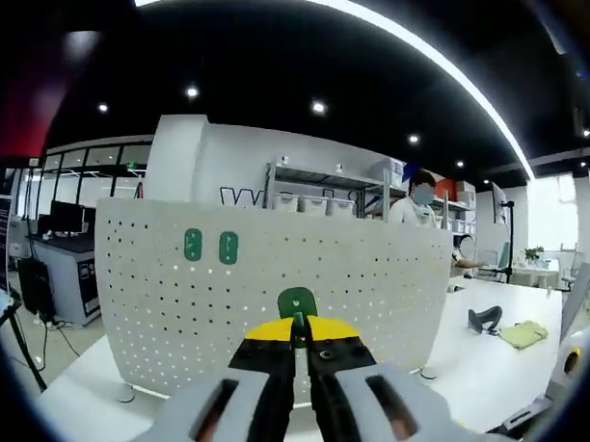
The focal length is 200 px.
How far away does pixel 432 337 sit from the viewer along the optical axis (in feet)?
1.18

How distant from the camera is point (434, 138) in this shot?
2831 mm

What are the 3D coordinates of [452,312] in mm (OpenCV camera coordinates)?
(753, 437, 683)

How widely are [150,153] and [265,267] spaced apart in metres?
2.75

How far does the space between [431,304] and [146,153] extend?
3.79 meters

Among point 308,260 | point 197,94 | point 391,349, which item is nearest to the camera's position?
point 308,260

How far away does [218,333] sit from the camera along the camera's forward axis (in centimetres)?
25.4

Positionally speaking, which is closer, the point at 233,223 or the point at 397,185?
the point at 233,223

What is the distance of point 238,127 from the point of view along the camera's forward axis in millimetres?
2639

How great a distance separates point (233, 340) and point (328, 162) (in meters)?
2.94

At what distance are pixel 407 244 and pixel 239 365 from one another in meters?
0.36

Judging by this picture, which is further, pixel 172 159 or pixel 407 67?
pixel 172 159

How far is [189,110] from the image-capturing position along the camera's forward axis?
7.950ft

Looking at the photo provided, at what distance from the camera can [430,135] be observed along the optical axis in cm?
279.1

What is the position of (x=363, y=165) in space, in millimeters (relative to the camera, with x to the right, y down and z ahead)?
(1119, -910, 3099)

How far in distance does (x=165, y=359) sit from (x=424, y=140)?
412.0 cm

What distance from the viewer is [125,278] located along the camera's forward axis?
22.3cm

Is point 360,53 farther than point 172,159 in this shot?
No

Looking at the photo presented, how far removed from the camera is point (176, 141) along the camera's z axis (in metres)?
2.19

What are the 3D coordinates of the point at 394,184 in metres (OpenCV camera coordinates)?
(1.422, -0.525, 2.634)

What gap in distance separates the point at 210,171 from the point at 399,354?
2743 millimetres

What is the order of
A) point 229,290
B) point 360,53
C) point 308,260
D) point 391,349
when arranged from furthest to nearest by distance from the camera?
point 360,53 > point 391,349 > point 308,260 > point 229,290

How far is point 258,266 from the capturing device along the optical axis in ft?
0.90
